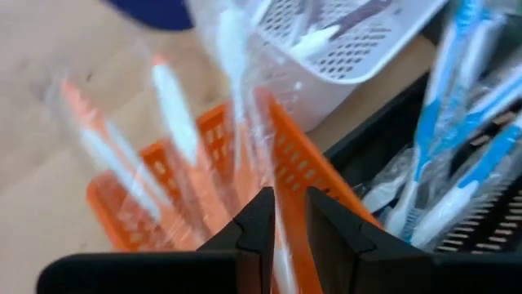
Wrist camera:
How far must I translate sideways so my jaws align with the blue toothbrushes near [493, 158] in millimetres? Format: JSON Positive means right.
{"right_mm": 143}
Report the distance the blue toothbrushes near [493, 158] lies ahead of the fingertips along the gripper's heading. Answer in millimetres. Format: JSON
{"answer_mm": 66}
